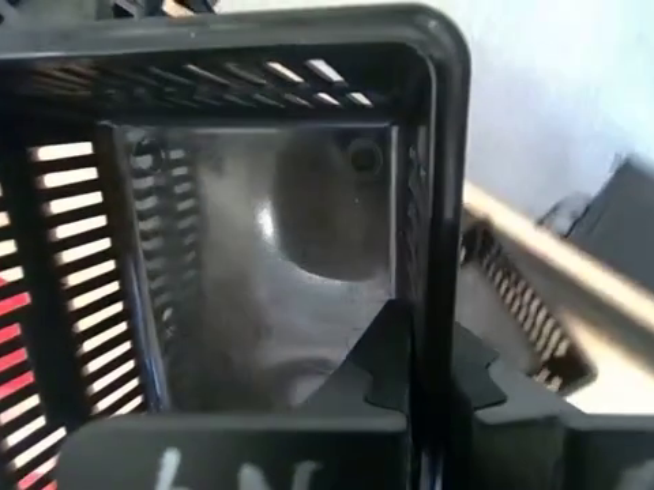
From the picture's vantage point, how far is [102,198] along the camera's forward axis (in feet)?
0.69

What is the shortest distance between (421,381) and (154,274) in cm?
16.9

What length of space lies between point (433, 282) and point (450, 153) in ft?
0.06

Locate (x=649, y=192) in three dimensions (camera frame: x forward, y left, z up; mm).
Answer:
(282, -218, 35)

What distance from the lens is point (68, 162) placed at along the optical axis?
196 millimetres

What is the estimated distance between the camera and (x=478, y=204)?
0.916 feet

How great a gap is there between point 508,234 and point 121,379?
226 mm

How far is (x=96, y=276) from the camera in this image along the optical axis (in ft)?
0.68

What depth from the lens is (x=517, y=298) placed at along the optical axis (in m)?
0.27

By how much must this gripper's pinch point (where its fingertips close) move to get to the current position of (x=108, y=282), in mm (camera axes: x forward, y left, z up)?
(105, 120, 1)

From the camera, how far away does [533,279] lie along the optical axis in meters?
0.26

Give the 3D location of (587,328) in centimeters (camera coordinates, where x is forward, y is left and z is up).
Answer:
(27.0, -16.6, -5.3)

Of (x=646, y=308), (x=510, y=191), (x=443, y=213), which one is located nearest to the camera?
(x=443, y=213)

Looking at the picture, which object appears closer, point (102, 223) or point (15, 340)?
point (15, 340)

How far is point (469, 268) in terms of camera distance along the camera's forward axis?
28.7cm

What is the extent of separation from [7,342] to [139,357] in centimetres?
5.7

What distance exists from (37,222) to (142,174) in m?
0.04

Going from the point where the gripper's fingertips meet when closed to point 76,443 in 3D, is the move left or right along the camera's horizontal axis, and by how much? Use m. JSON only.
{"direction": "left", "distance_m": 0.039}

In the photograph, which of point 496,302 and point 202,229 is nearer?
point 202,229

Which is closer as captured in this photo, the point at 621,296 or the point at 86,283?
the point at 86,283

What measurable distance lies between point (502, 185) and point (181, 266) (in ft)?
0.73

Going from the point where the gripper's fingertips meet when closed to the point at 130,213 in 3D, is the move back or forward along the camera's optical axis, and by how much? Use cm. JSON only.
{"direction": "forward", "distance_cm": 10.0}

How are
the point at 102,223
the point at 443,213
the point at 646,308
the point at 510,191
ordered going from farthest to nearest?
the point at 510,191 > the point at 646,308 > the point at 102,223 > the point at 443,213

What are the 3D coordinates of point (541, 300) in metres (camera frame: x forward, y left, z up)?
(0.261, -0.131, -0.034)

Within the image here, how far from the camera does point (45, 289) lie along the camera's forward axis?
19.1 cm

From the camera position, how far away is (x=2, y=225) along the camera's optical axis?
0.18 m

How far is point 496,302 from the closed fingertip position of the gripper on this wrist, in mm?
194
